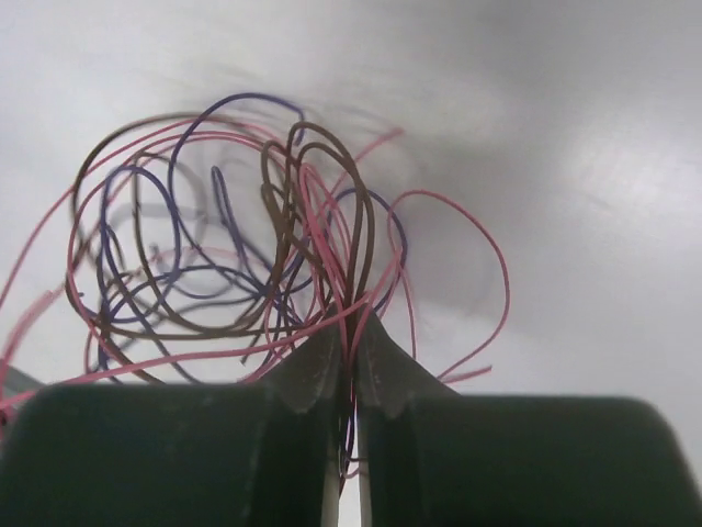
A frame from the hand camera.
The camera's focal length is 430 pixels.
(1) Estimate depth: the surface at (338, 91).
[a] 343 mm
[b] 158 mm
[c] 1611 mm
[d] 743 mm
Solution: [b]
(2) How much distance separates the camera from the surface at (19, 124)?
[a] 345 mm
[b] 138 mm
[c] 218 mm
Solution: [c]
(3) How far into the scene is the surface at (204, 204), counting from the camera?
[a] 521 mm
[b] 194 mm
[c] 318 mm
Solution: [b]
(4) Range to the surface at (109, 293)?
[a] 44 mm
[b] 77 mm
[c] 237 mm
[d] 135 mm
Solution: [c]
(5) Under 100 mm from the camera, the surface at (462, 65)?
[a] No
[b] Yes
Solution: [a]
(6) i need the depth for the surface at (508, 79)
[a] 581 mm
[b] 283 mm
[c] 138 mm
[d] 68 mm
Solution: [c]
